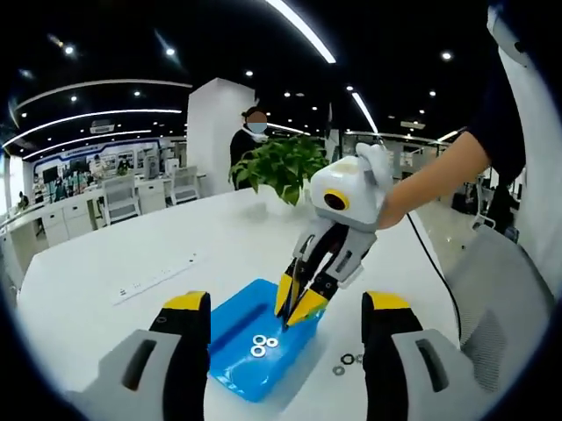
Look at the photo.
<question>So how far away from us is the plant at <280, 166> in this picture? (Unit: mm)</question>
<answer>667 millimetres</answer>
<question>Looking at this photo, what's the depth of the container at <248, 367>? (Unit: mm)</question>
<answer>167 millimetres</answer>
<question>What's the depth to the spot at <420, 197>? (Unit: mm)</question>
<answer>196 millimetres</answer>
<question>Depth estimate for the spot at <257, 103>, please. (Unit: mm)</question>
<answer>3670 millimetres</answer>
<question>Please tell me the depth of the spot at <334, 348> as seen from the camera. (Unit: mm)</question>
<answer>198 millimetres</answer>
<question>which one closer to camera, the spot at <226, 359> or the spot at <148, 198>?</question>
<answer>the spot at <226, 359></answer>
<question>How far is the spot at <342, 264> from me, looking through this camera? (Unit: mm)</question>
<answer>177 millimetres</answer>
